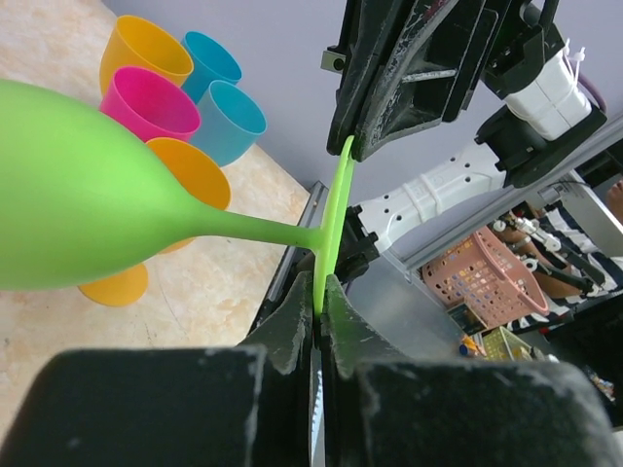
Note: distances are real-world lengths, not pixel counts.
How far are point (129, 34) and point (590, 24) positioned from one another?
2.252 feet

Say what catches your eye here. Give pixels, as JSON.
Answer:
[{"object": "wine glass", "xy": [79, 195]}]

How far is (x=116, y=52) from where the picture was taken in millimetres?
373

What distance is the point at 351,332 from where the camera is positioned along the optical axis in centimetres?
8.9

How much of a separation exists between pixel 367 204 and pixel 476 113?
35.9cm

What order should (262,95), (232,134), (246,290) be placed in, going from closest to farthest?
(232,134) → (246,290) → (262,95)

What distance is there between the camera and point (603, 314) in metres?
4.206

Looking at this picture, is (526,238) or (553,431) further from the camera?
(526,238)

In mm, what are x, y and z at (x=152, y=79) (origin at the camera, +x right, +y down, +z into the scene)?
(-159, -151, 367)

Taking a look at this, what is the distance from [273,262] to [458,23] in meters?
0.474

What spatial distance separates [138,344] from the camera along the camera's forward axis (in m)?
0.376

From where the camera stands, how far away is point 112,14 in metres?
0.680

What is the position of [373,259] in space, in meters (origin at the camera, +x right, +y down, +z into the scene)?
(0.078, 0.034, 0.520)

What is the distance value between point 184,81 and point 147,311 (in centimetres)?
25.3

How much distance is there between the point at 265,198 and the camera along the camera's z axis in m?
0.680

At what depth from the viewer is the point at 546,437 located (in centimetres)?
3.0

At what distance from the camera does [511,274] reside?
104.7 cm

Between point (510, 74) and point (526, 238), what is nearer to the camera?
point (510, 74)
